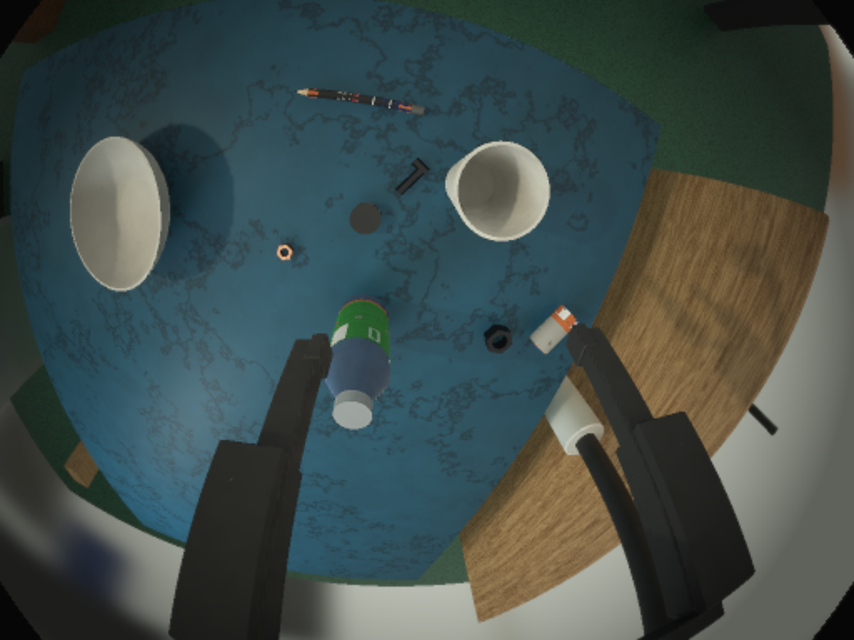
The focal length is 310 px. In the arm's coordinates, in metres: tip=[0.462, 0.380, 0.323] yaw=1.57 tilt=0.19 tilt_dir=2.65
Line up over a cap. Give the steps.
Cap: at (366, 219)
Spot straight below the gripper: (412, 232)
Offset right in the image ~ -0.048 m
Offset up in the image ~ 0.020 m
Image right, in the arm's axes = (cos(yaw), sin(yaw)) = (cos(1.57), sin(1.57)) = (0.001, 1.000)
Image up, in the arm's axes = (-sin(yaw), cos(yaw)) = (-1.000, 0.001)
Move = offset right * image right + offset up * image up = -0.048 * (0.001, 1.000) + 0.020 * (-1.000, 0.001) = (-0.020, -0.048) m
New position = tip + move = (0.462, 0.380) + (-0.020, -0.048) = (0.442, 0.332) m
Length of the move = sqrt((-0.020)**2 + (-0.048)**2) = 0.052 m
Lined up already (within 0.02 m)? 0.052 >= 0.02, so no
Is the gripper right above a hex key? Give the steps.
Hex key: at (412, 175)
Spot straight below the gripper: (412, 232)
Offset right in the image ~ 0.002 m
Offset up in the image ~ 0.061 m
Image right, in the arm's axes = (cos(yaw), sin(yaw)) = (cos(1.57), sin(1.57)) = (0.001, 1.000)
Image up, in the arm's axes = (-sin(yaw), cos(yaw)) = (-1.000, 0.001)
Move = offset right * image right + offset up * image up = 0.002 * (0.001, 1.000) + 0.061 * (-1.000, 0.001) = (-0.061, 0.002) m
New position = tip + move = (0.462, 0.380) + (-0.061, 0.002) = (0.401, 0.382) m
Length of the move = sqrt((-0.061)**2 + 0.002**2) = 0.061 m
Lined up (within 0.02 m)? 0.061 >= 0.02, so no
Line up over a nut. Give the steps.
Nut: at (282, 255)
Spot straight below the gripper: (412, 232)
Offset right in the image ~ -0.145 m
Offset up in the image ~ -0.010 m
Image right, in the arm's axes = (cos(yaw), sin(yaw)) = (cos(1.57), sin(1.57)) = (0.001, 1.000)
Image up, in the arm's axes = (-sin(yaw), cos(yaw)) = (-1.000, 0.001)
Move = offset right * image right + offset up * image up = -0.145 * (0.001, 1.000) + (-0.010) * (-1.000, 0.001) = (0.010, -0.145) m
New position = tip + move = (0.462, 0.380) + (0.010, -0.145) = (0.472, 0.235) m
Length of the move = sqrt(0.010**2 + (-0.145)**2) = 0.145 m
Lined up already (within 0.02 m)? 0.145 >= 0.02, so no
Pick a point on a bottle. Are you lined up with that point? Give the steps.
Bottle: at (359, 360)
Spot straight below the gripper: (412, 232)
Offset right in the image ~ -0.057 m
Offset up in the image ~ -0.074 m
Image right, in the arm's axes = (cos(yaw), sin(yaw)) = (cos(1.57), sin(1.57)) = (0.001, 1.000)
Image up, in the arm's axes = (-sin(yaw), cos(yaw)) = (-1.000, 0.001)
Move = offset right * image right + offset up * image up = -0.057 * (0.001, 1.000) + (-0.074) * (-1.000, 0.001) = (0.074, -0.057) m
New position = tip + move = (0.462, 0.380) + (0.074, -0.057) = (0.536, 0.323) m
Length of the move = sqrt(0.074**2 + (-0.057)**2) = 0.093 m
Lined up (within 0.02 m)? 0.093 >= 0.02, so no
